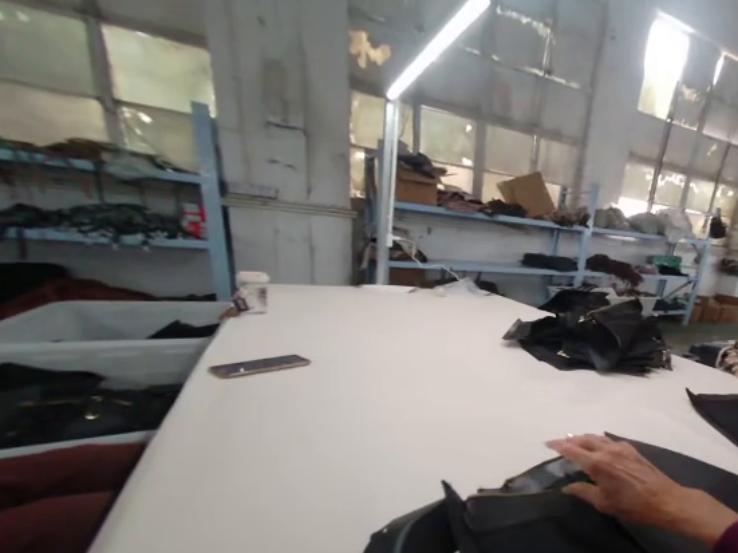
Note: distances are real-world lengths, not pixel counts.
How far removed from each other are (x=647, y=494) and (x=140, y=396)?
1567mm

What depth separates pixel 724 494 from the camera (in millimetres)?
382

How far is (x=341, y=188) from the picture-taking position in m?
4.21

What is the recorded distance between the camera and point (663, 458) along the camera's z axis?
1.643 ft

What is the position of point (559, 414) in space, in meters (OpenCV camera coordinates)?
(0.324, 0.337, 0.694)

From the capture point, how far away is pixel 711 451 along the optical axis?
0.48 m

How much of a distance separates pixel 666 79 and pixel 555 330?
16.528 ft

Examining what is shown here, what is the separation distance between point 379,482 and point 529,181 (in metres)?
3.77

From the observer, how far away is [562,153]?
14.444 ft

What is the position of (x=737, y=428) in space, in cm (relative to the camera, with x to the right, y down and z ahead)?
(63.3, 35.8, 53.7)

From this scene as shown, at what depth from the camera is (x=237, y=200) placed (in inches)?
164.04

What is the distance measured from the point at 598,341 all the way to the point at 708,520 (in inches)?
31.82

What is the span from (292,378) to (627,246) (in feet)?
15.98

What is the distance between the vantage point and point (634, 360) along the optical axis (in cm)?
91.2

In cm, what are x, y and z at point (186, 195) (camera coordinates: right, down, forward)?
(-130.7, -81.6, 458.6)

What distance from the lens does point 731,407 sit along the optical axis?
617 mm

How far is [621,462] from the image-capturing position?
11.14 inches
